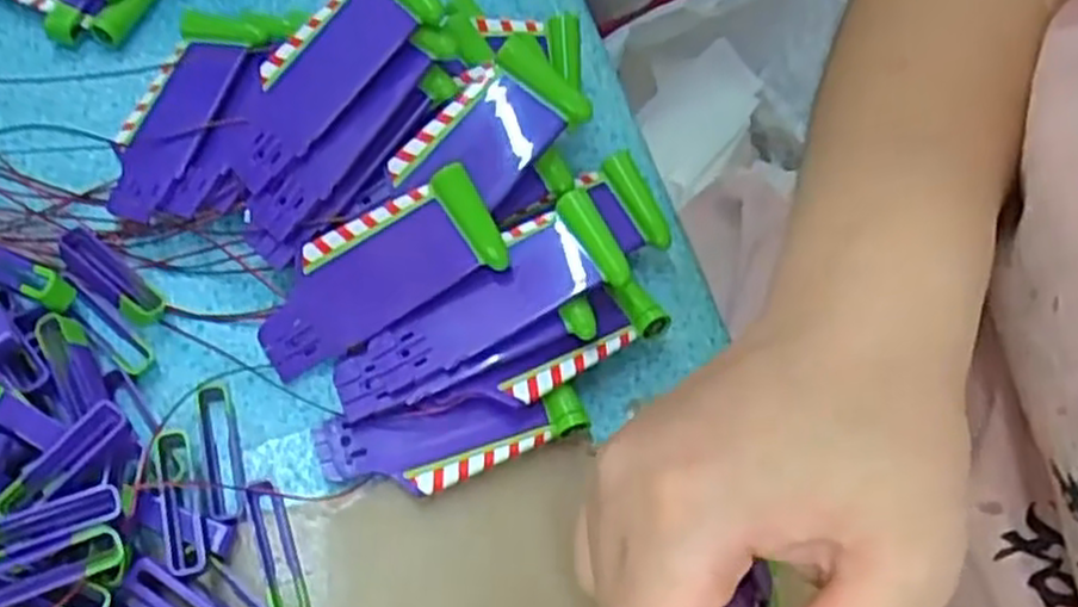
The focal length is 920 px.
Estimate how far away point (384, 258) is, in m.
0.31
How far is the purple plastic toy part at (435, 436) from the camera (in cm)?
31.1
